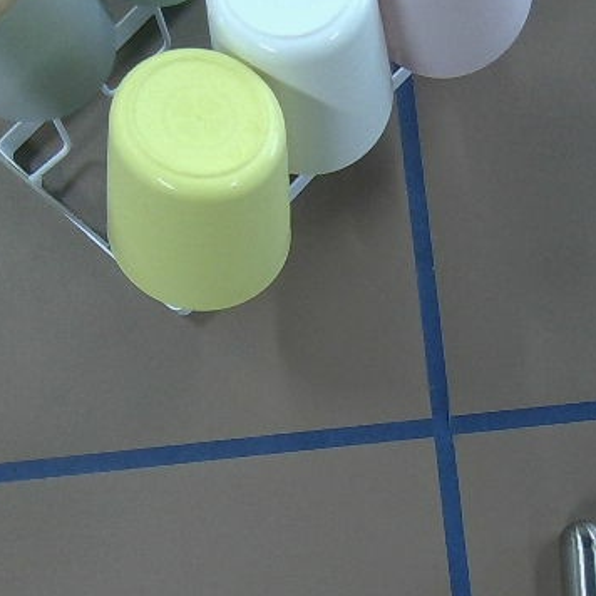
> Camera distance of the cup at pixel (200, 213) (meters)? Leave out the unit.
0.261
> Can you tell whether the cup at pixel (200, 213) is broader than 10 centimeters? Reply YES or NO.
NO
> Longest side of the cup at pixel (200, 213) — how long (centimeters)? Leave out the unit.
9.7
